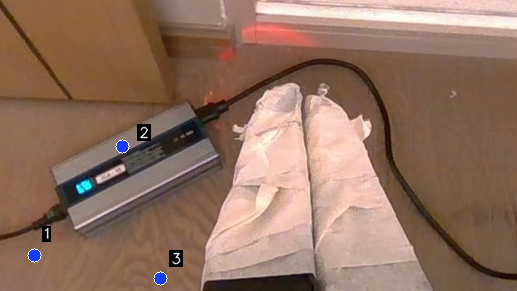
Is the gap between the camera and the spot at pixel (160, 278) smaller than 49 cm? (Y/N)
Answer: N
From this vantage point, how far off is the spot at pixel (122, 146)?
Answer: Roughly 75.7 cm
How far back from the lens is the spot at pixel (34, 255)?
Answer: Roughly 75.3 cm
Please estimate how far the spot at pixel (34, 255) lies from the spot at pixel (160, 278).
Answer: Roughly 19.3 cm
